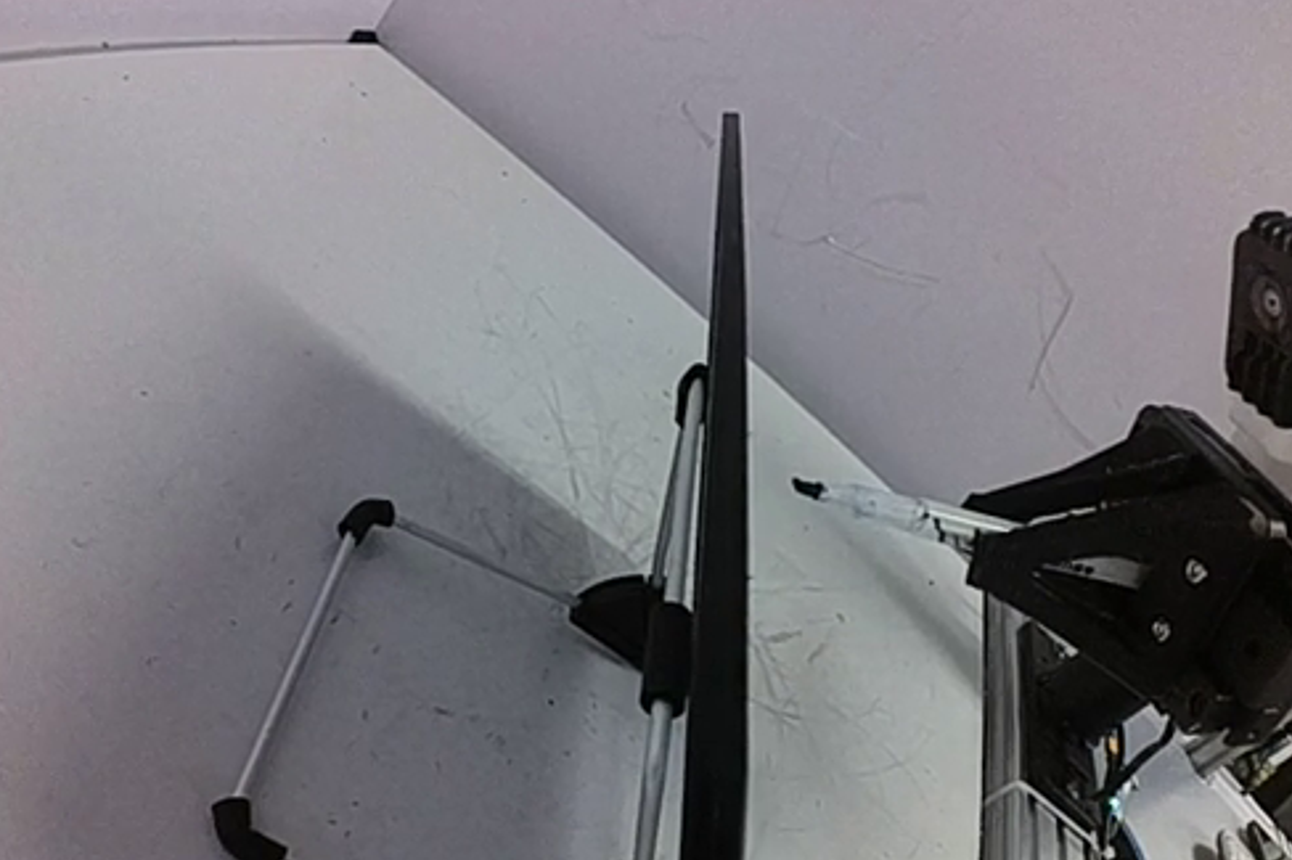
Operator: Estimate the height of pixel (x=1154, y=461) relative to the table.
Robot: 22.1 cm
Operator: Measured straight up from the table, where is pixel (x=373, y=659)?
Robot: 0.0 cm
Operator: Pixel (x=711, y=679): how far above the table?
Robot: 19.1 cm
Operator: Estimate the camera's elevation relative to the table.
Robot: 24.8 cm
